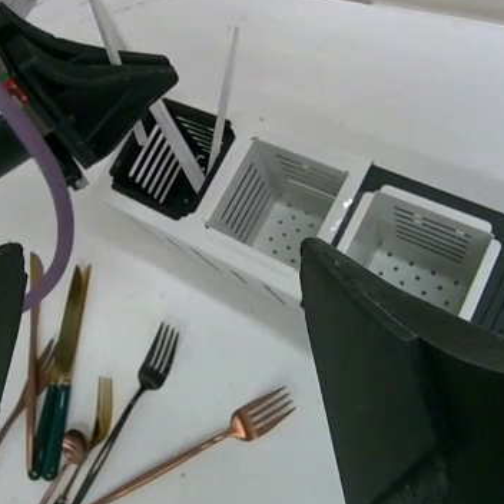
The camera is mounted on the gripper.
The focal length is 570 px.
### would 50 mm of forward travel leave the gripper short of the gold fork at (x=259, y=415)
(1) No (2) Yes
(2)

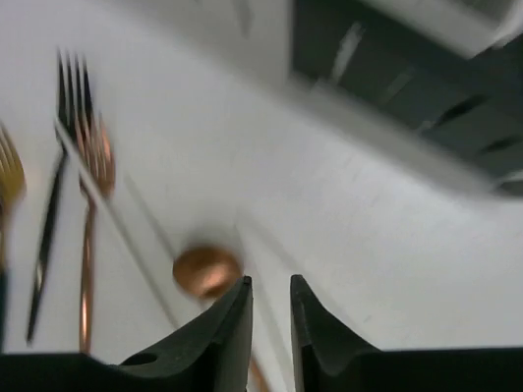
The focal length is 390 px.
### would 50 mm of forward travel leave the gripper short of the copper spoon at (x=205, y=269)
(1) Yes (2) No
(1)

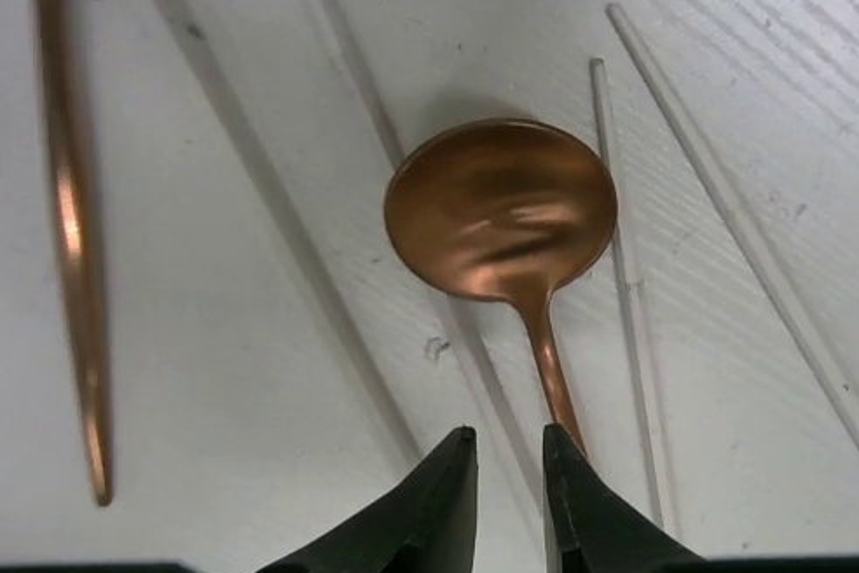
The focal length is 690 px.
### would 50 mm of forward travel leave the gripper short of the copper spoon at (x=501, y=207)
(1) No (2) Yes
(1)

